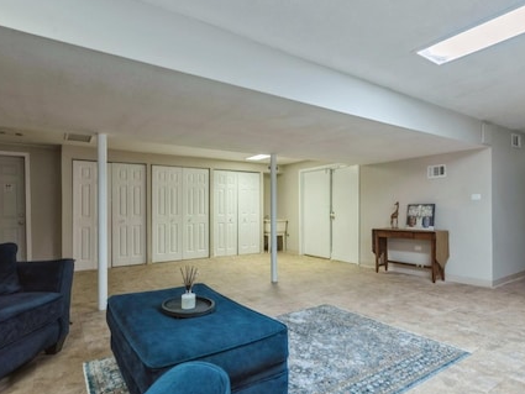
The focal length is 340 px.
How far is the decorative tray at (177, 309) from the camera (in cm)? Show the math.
Endpoints: (160, 306), (215, 306)
True size ≈ 34.8 cm
Apparent size = 215 − 160 = 55 px
Distance = focal length × true size / apparent size = 340 × 34.8 / 55 = 215.1 cm
